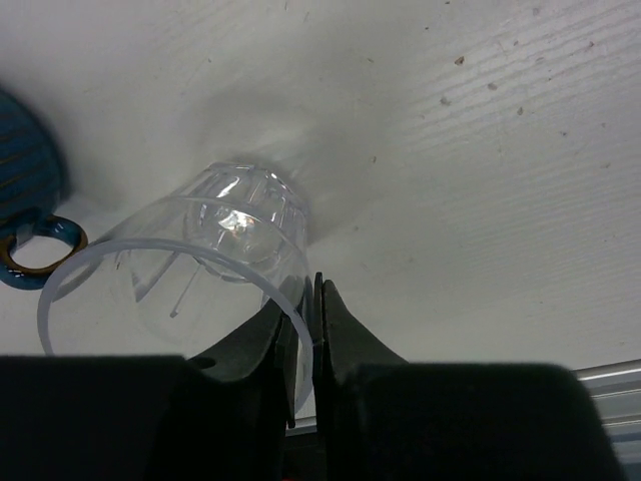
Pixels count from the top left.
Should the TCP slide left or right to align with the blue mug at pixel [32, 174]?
left
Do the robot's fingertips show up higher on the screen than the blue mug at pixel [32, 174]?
no
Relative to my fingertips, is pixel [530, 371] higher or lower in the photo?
lower
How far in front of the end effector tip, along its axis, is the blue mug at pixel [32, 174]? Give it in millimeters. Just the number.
53
